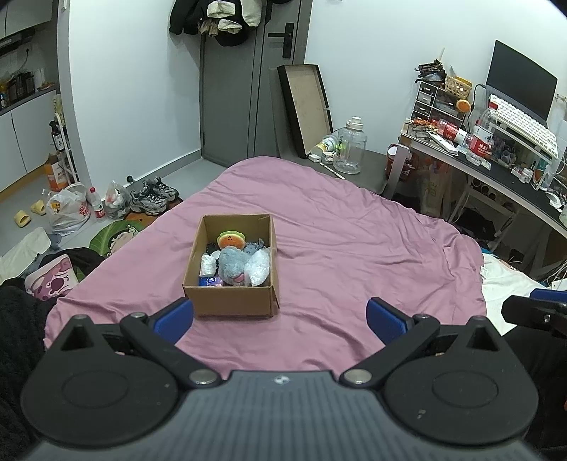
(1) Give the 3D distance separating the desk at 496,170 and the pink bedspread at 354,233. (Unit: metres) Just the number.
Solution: 0.619
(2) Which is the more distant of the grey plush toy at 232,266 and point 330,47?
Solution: point 330,47
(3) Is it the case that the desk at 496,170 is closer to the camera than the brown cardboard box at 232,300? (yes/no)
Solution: no
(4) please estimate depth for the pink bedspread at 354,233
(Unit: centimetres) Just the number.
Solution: 68.9
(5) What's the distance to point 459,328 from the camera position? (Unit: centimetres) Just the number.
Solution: 7.7
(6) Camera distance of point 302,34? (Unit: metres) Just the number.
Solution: 1.067
